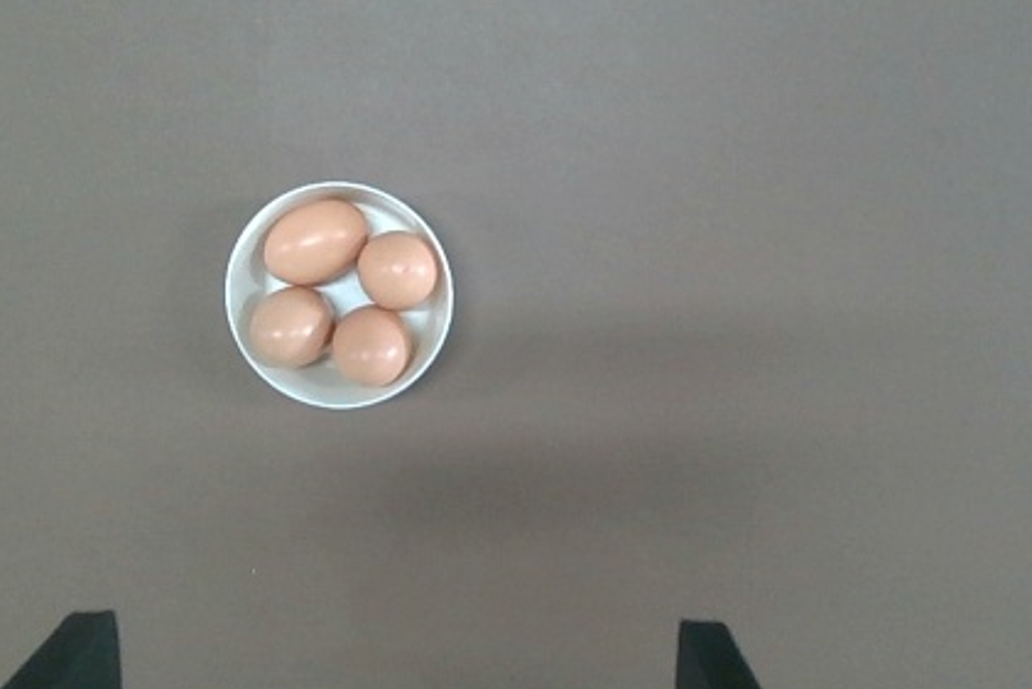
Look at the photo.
From the image, the width of the bowl is estimated at 12.1 cm.
The span of the brown egg @ (312, 243) from edge to edge is 5.6 cm.
The actual distance between the brown egg @ (312, 243) and the bowl @ (312, 383) is close to 7.5 cm.
The bowl is at a depth of 51.2 cm.
